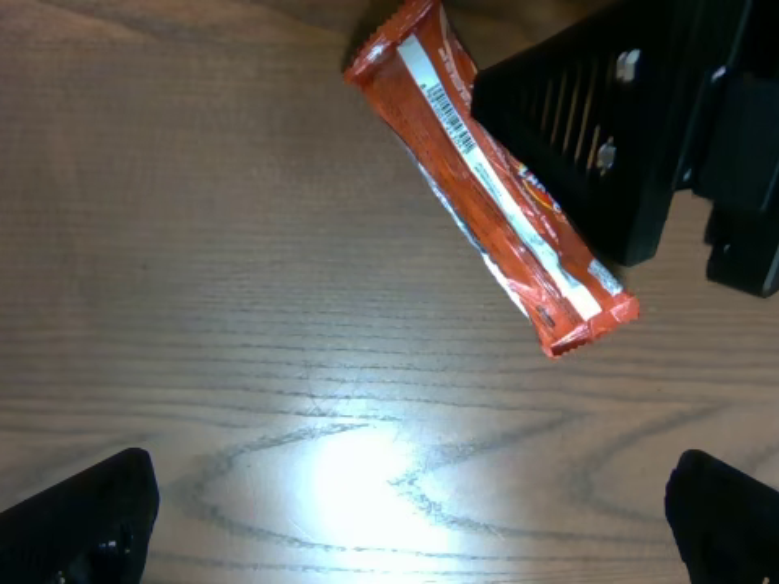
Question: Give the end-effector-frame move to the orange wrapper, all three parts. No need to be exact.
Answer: 0.00 m right; 0.06 m up; 0.17 m forward

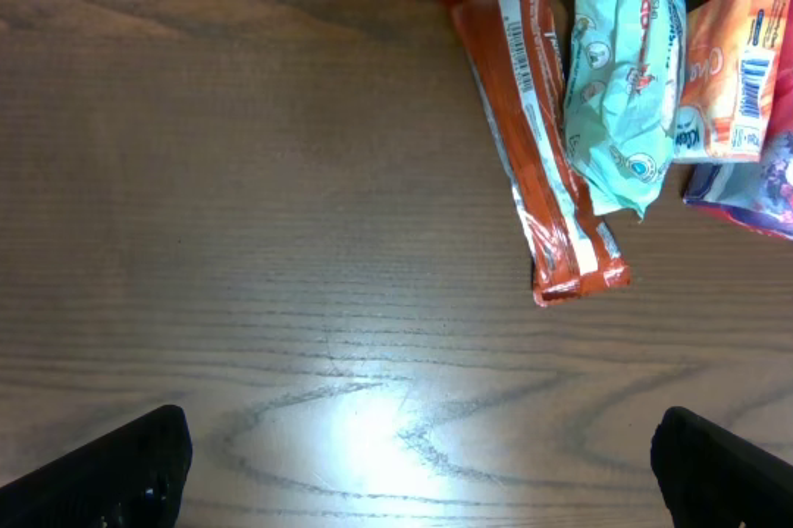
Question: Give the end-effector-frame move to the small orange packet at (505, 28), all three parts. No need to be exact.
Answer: 0.04 m right; 0.07 m up; 0.17 m forward

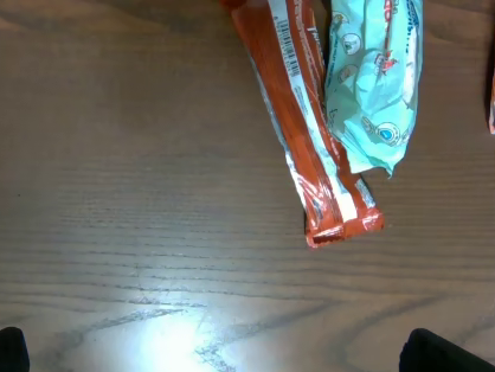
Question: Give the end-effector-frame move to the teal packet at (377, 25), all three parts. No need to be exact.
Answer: 0.09 m right; 0.07 m up; 0.16 m forward

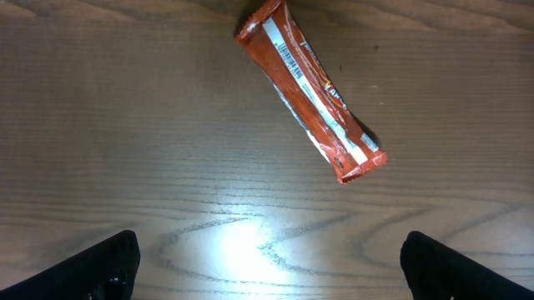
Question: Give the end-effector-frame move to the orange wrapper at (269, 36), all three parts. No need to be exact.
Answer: 0.00 m right; 0.06 m up; 0.18 m forward

